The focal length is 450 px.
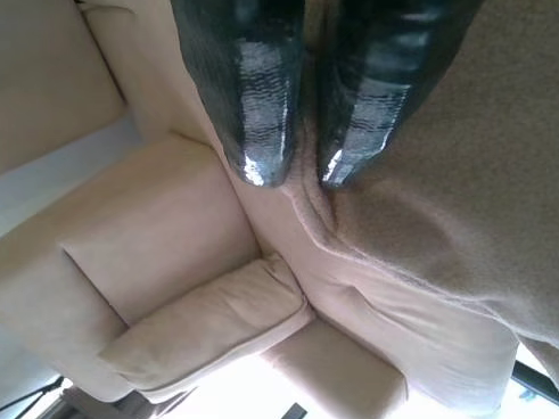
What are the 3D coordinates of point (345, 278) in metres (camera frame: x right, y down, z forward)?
(0.130, 0.136, 0.908)

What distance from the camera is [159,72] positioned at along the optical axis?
88.6cm

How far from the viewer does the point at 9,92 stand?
0.957 meters

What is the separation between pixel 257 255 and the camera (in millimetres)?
1097

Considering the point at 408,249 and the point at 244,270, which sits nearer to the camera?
the point at 408,249

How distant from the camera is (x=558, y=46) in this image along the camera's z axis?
0.091 metres

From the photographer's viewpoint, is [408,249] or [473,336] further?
[473,336]

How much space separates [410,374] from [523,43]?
1.019 metres

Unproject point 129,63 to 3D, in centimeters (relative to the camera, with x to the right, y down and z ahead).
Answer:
(-32.1, -31.2, 96.1)

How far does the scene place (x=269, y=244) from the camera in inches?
40.69

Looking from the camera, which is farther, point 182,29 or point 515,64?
point 515,64

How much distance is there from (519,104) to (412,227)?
34 mm

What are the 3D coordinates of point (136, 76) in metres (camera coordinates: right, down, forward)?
(-0.314, -0.290, 0.985)

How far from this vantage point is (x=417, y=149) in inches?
4.07

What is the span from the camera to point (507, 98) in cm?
9.7

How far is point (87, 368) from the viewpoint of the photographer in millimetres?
1019

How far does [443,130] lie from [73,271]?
37.17 inches

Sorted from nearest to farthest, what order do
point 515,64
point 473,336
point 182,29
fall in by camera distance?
1. point 182,29
2. point 515,64
3. point 473,336

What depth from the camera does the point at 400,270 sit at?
116 millimetres

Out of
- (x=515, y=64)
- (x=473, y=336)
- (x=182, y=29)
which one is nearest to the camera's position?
(x=182, y=29)

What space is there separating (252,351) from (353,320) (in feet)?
0.837

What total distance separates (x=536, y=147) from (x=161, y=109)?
3.212 ft

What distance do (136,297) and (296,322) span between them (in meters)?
0.377
